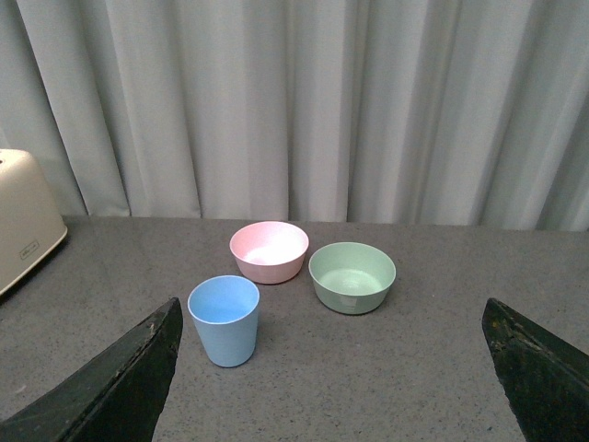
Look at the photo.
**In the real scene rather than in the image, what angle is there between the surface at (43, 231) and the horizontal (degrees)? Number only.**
89

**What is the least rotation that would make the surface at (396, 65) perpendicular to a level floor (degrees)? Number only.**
2

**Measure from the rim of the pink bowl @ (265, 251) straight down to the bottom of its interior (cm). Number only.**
5

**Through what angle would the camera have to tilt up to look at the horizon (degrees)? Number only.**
29

